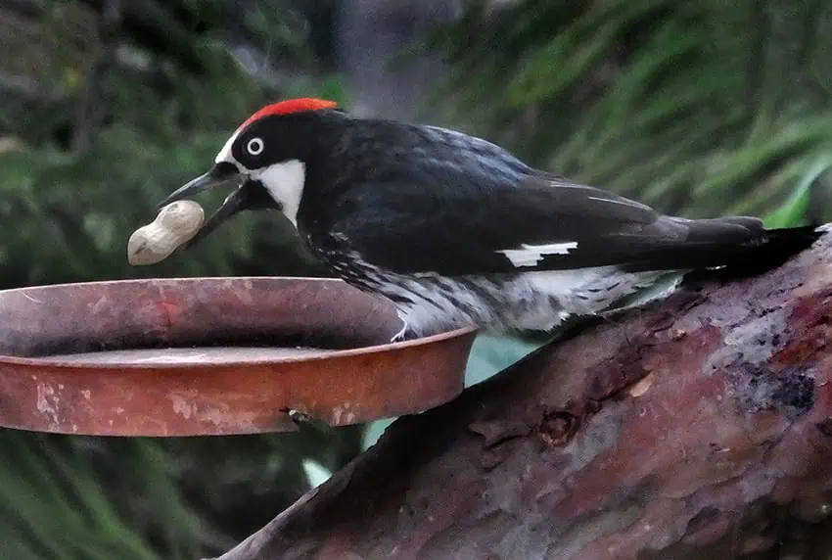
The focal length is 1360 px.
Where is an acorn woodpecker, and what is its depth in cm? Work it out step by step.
Position in the image: (463, 220)
Endpoints: (184, 186), (806, 245)
Span in the image = √((806 - 184)² + (245 - 186)²) = 625 px
Actual span ≈ 20.0 cm
Distance from the camera = focal length × actual span / span in the image = 1360 × 20.0 / 625 = 43.5 cm
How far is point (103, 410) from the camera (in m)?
0.368
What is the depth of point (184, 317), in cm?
48.8
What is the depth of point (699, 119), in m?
0.620
